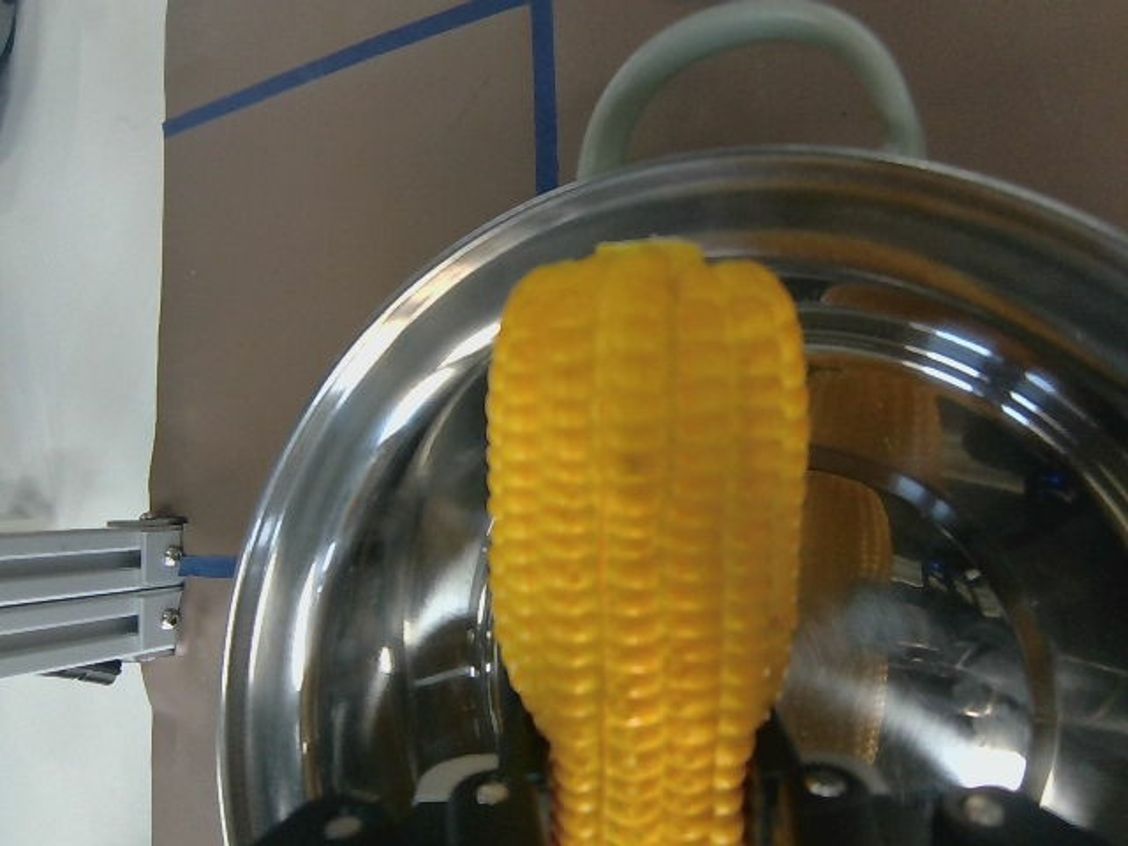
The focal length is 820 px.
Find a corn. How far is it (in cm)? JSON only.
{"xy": [647, 400], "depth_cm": 10.6}
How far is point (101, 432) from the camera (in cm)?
51.3
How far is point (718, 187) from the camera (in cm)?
15.5
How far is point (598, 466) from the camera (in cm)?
10.9
